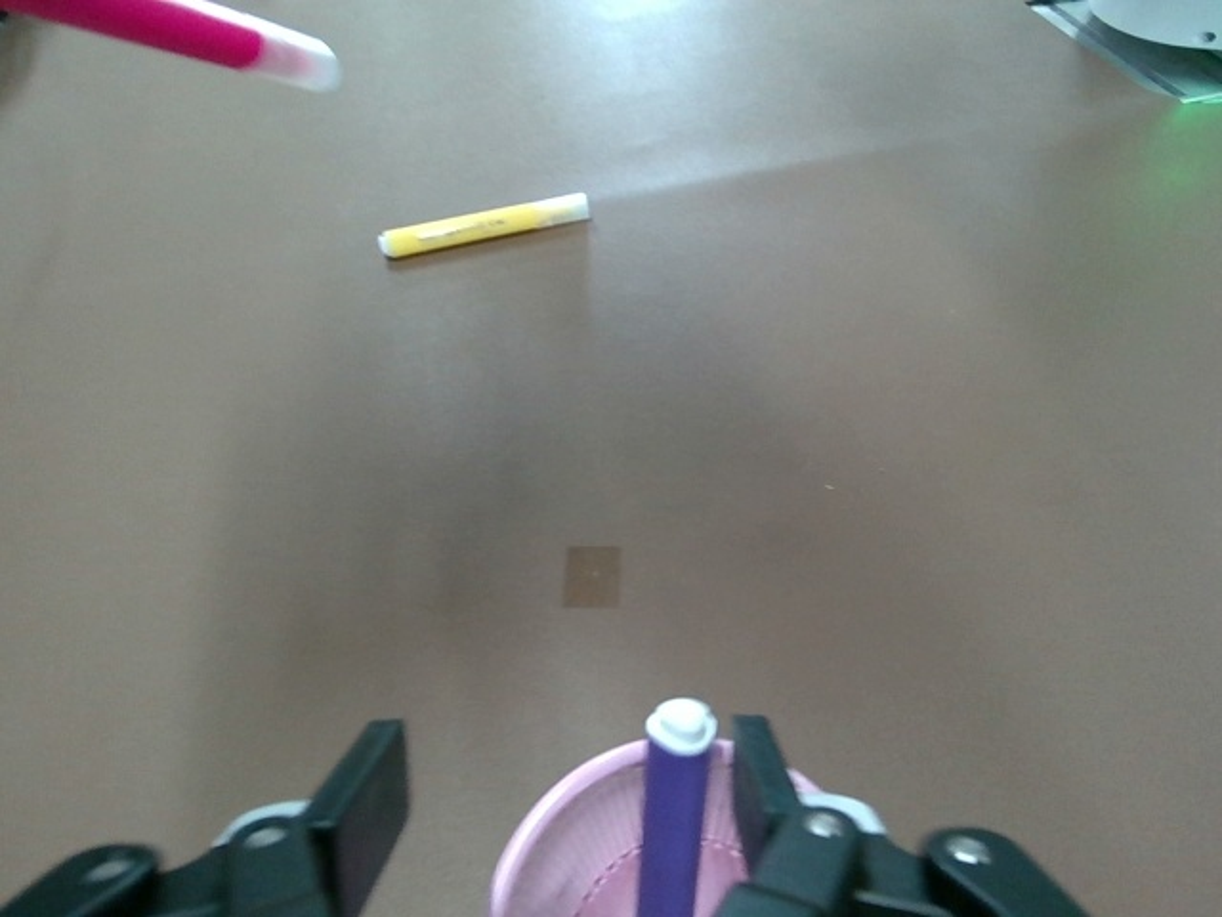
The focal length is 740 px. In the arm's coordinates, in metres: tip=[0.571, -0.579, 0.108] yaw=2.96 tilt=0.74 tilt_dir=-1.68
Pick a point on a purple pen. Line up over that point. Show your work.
Purple pen: at (674, 824)
Spot straight below the gripper: (582, 773)
Gap right in the picture ≈ 0.022 m
Gap up in the picture ≈ -0.014 m
Picture right, in the arm's axes = (cos(yaw), sin(yaw)) = (cos(2.96), sin(2.96)) = (-0.984, 0.181)
Picture up, in the arm's axes = (-sin(yaw), cos(yaw)) = (-0.181, -0.984)
Move = gap right · picture right + gap up · picture up = 0.022 · (-0.984, 0.181) + (-0.014) · (-0.181, -0.984) = (-0.019, 0.018) m
New position = tip + move = (0.571, -0.579) + (-0.019, 0.018) = (0.552, -0.561) m
Distance to move = √((-0.019)² + 0.018²) = 0.026 m
Lined up to begin with (within 0.02 m)? 0.026 ≥ 0.02, so no
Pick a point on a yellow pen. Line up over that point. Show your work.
Yellow pen: at (484, 226)
Spot straight below the gripper: (582, 773)
Gap right in the picture ≈ -0.078 m
Gap up in the picture ≈ 0.357 m
Picture right, in the arm's axes = (cos(yaw), sin(yaw)) = (cos(2.96), sin(2.96)) = (-0.984, 0.181)
Picture up, in the arm's axes = (-sin(yaw), cos(yaw)) = (-0.181, -0.984)
Move = gap right · picture right + gap up · picture up = -0.078 · (-0.984, 0.181) + 0.357 · (-0.181, -0.984) = (0.012, -0.365) m
New position = tip + move = (0.571, -0.579) + (0.012, -0.365) = (0.583, -0.944) m
Distance to move = √(0.012² + (-0.365)²) = 0.365 m
Lined up to begin with (within 0.02 m)? 0.365 ≥ 0.02, so no
